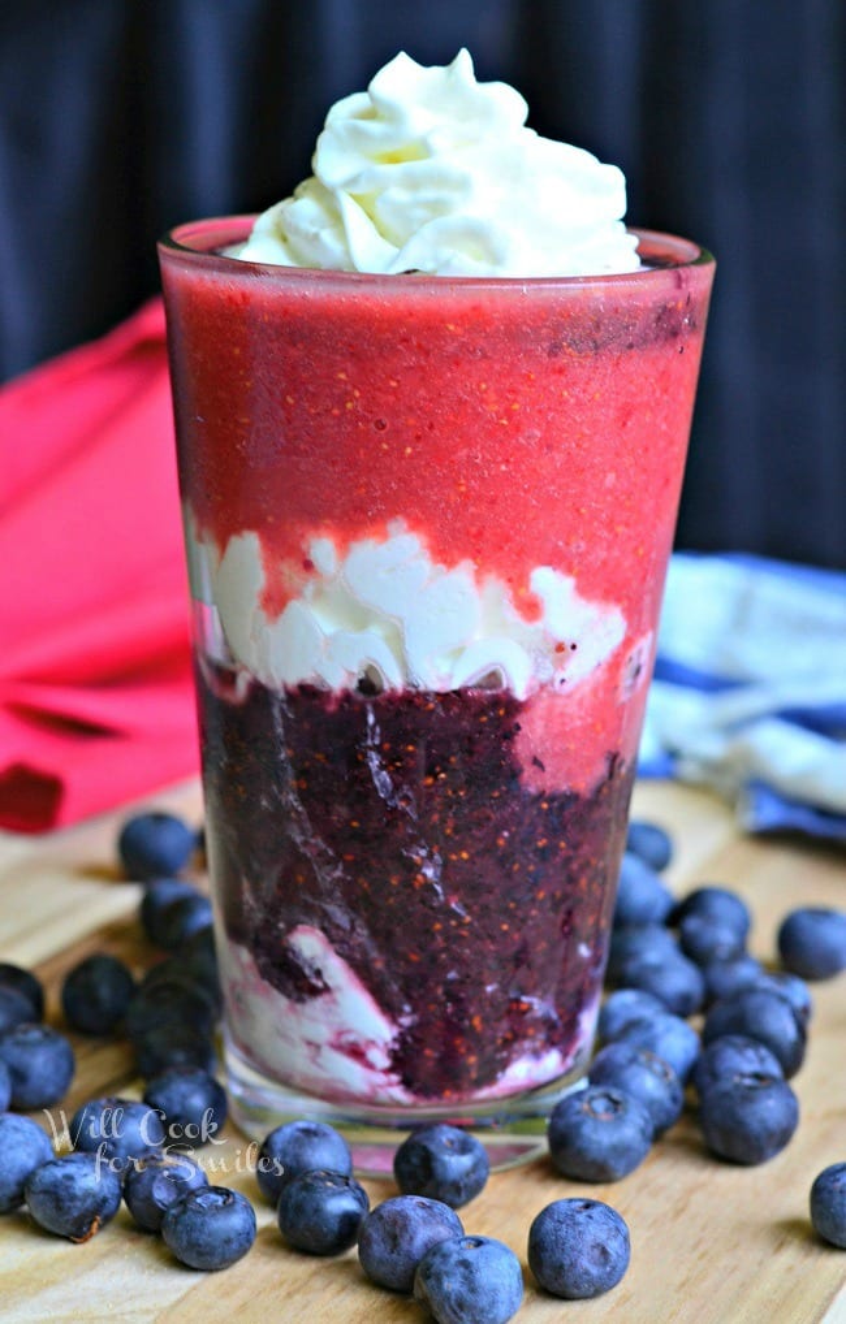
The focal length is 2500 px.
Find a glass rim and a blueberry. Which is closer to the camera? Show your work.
Glass rim: pixel (240, 225), depth ≈ 42.1 cm
Blueberry: pixel (402, 1238), depth ≈ 37.2 cm
Comparison: 37.2 < 42.1
Closer to the camera: blueberry
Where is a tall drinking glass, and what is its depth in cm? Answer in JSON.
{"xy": [418, 661], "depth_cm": 37.6}
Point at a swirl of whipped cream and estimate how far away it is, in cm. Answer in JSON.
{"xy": [445, 186], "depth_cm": 37.6}
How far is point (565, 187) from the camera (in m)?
0.379
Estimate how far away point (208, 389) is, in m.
0.380
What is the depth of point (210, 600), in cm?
39.5
